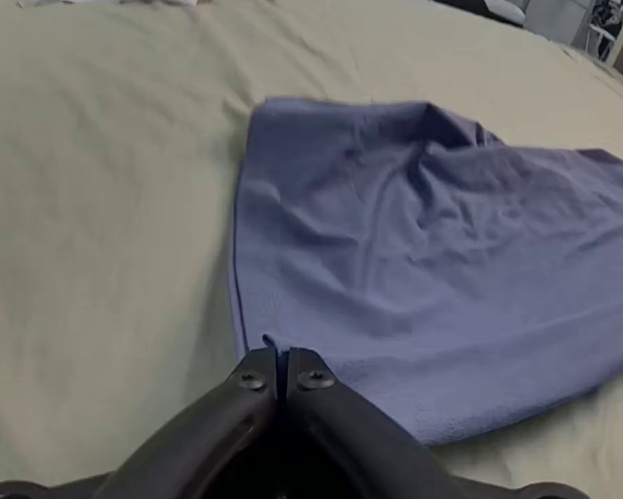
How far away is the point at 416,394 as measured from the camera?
0.192 metres

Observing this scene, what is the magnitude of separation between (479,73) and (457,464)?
23.58 inches

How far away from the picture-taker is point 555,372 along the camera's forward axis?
21.0 cm

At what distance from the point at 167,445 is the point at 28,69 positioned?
17.79 inches

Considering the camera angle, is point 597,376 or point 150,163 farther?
point 150,163

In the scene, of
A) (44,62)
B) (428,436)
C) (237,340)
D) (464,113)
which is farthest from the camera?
(464,113)

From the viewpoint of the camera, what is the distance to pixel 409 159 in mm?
329

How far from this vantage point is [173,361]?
19.6 centimetres

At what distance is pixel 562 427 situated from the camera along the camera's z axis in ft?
0.706

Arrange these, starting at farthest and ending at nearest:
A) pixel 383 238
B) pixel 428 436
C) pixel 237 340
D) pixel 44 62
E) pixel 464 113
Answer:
1. pixel 464 113
2. pixel 44 62
3. pixel 383 238
4. pixel 237 340
5. pixel 428 436

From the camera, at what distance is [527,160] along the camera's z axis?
1.173ft

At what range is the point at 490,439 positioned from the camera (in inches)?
8.07

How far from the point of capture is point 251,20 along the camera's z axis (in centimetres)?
51.1

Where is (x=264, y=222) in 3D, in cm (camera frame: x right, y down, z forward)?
(-3.1, -1.8, 25.9)

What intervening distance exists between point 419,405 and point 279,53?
0.430 m

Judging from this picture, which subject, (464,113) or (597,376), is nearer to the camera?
(597,376)

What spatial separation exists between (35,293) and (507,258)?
0.333 meters

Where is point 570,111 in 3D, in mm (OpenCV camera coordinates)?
(481, -229, 584)

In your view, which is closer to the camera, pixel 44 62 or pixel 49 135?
pixel 49 135

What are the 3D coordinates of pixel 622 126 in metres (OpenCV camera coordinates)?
(0.665, -0.222, 0.627)

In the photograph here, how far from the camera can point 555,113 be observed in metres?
0.551

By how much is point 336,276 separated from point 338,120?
0.132 metres

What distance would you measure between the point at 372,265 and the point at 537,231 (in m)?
0.176
